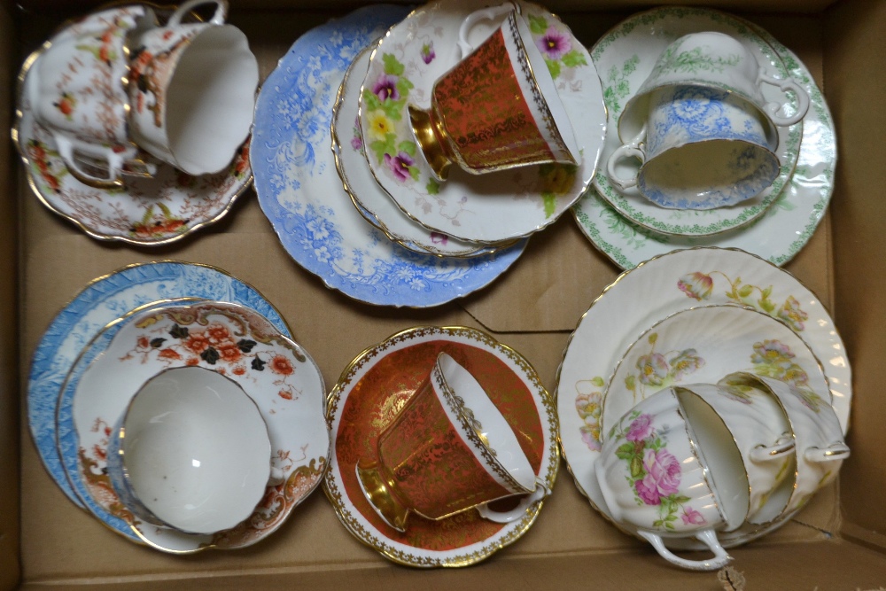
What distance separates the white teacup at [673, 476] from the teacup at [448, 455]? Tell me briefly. Straight line: 12.1 cm.
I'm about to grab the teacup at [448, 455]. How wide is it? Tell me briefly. About 9.4 cm across.
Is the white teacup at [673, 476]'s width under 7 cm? Nope
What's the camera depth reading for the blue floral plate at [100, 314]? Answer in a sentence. Its depth is about 53.7 cm.
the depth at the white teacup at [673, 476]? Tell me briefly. Close to 48.2 cm.
